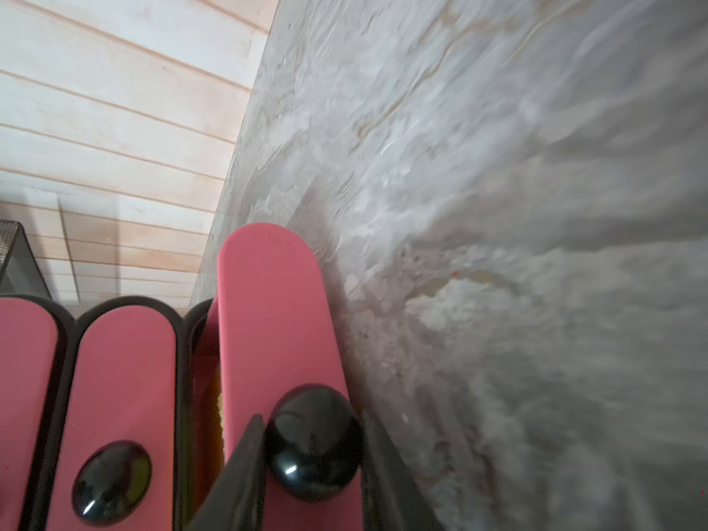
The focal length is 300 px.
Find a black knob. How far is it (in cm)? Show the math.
Position in the image: (113, 480)
Edge pixels: (85, 463), (138, 503)
Size in the image = sqrt((138 - 85)^2 + (503 - 463)^2) = 66 px
Actual size: about 3.0 cm
Depth = focal length * actual size / size in the image = 300 * 3.0 / 66 = 13.6 cm
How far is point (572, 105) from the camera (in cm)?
6.9
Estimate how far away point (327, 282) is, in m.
0.16
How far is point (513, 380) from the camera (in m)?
0.08
